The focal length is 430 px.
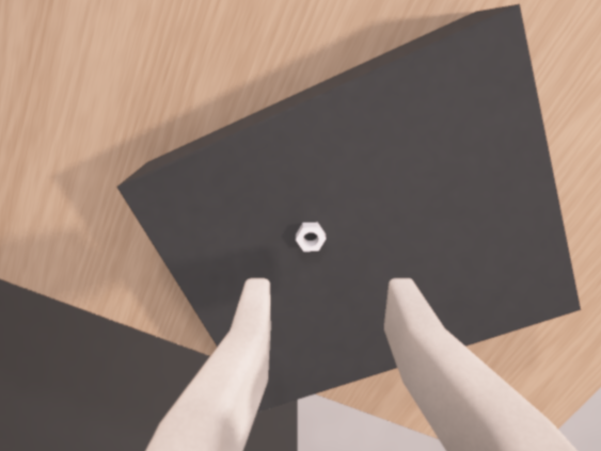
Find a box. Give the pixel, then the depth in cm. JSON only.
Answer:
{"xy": [382, 200], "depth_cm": 16.2}

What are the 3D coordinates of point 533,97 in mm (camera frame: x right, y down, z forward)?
(78, -43, 148)

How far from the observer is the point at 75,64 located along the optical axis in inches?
6.99

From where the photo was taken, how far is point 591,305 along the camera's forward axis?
226 mm

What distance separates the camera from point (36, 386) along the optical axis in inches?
21.75

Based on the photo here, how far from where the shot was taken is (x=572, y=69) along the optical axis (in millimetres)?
181

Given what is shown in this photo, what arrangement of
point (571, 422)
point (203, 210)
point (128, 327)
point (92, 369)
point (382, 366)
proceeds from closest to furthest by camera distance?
point (203, 210) < point (382, 366) < point (92, 369) < point (128, 327) < point (571, 422)

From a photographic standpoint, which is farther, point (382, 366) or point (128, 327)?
point (128, 327)

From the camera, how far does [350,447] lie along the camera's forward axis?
1.18 metres

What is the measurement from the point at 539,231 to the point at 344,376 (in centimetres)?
10.2

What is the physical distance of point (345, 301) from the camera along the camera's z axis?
0.588ft

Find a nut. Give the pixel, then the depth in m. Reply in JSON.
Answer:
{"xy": [314, 243], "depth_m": 0.165}

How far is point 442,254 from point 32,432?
55.4 centimetres

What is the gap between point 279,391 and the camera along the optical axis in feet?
0.65

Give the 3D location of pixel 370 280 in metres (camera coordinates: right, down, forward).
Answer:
(0.029, 0.023, 0.175)

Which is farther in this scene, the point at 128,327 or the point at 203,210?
the point at 128,327

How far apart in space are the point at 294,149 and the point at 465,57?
64 millimetres

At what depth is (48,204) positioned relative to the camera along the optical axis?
7.93 inches

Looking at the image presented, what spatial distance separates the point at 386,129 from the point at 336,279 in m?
0.06
